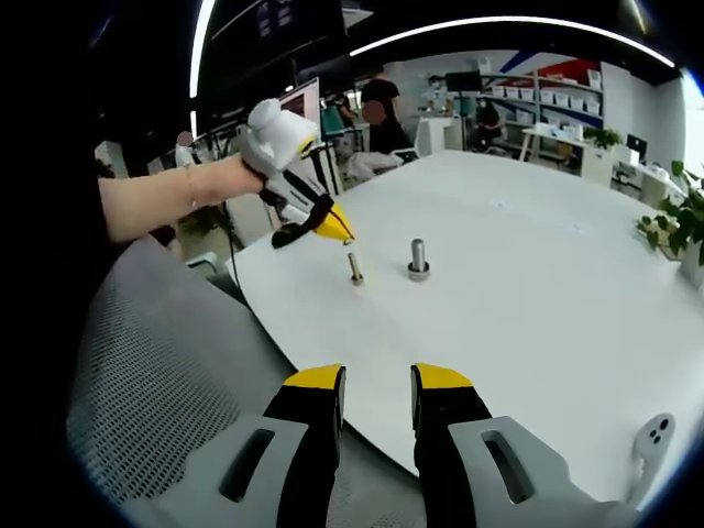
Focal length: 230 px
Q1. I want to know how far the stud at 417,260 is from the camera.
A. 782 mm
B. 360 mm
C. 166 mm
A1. B.

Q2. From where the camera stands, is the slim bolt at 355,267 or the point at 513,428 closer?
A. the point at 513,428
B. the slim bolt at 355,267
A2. A.

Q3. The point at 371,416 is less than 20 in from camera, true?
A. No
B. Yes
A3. B.

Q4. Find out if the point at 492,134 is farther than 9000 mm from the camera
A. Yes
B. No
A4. B.

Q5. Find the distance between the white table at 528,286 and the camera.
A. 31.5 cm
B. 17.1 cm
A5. A.

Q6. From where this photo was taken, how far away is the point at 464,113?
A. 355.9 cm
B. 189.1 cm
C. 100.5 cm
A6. A.

